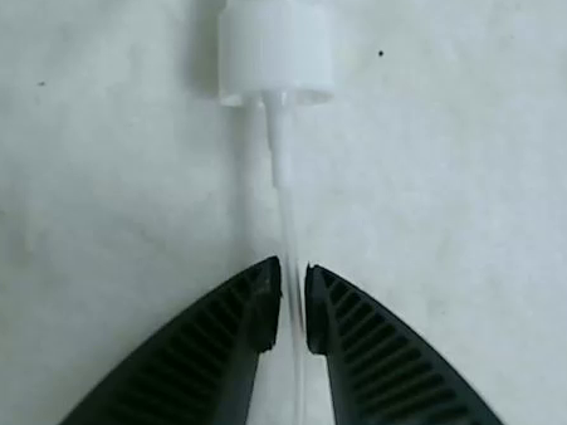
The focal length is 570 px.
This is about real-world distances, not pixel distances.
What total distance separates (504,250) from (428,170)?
0.103 feet

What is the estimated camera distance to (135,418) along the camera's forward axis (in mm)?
89

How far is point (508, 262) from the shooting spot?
0.15 m

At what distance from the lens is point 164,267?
133 mm

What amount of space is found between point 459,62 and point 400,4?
0.02 m

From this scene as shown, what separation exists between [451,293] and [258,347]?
0.192ft

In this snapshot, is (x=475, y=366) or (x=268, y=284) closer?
(x=268, y=284)

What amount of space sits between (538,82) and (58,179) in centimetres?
12.3

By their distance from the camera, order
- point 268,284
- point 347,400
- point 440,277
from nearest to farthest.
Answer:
point 347,400, point 268,284, point 440,277

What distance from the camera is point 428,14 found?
0.14 m

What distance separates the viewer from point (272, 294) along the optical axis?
0.12 meters

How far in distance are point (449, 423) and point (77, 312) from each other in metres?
0.09

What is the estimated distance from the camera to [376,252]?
0.14 metres

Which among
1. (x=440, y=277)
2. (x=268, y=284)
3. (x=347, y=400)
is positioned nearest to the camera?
(x=347, y=400)

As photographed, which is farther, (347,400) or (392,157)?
(392,157)

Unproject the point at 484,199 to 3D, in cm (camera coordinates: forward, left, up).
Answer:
(14.7, -5.3, 0.4)

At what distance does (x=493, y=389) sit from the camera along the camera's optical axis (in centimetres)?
15.2

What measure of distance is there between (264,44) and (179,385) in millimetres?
68

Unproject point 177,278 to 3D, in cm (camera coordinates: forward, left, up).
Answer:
(13.4, 2.4, -1.5)

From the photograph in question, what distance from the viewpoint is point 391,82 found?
14.1 centimetres

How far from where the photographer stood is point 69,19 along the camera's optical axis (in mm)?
126

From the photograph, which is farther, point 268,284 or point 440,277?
point 440,277

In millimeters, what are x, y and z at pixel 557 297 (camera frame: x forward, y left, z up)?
(153, -76, -24)
